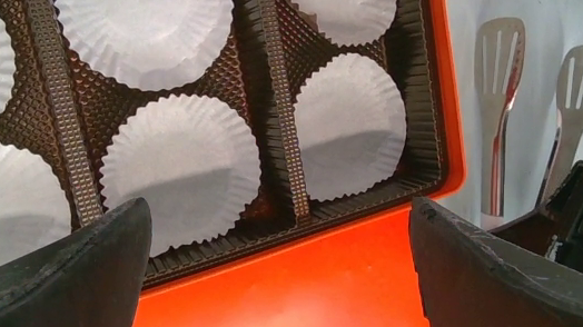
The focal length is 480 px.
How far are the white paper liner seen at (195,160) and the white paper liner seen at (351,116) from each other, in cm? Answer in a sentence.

The segment joining the white paper liner seen at (195,160) and the white paper liner seen at (351,116) has a length of 11 centimeters.

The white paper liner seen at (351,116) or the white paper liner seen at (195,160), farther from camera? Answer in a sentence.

Of the white paper liner seen at (351,116) and the white paper liner seen at (195,160), the one farther from the camera is the white paper liner seen at (351,116).

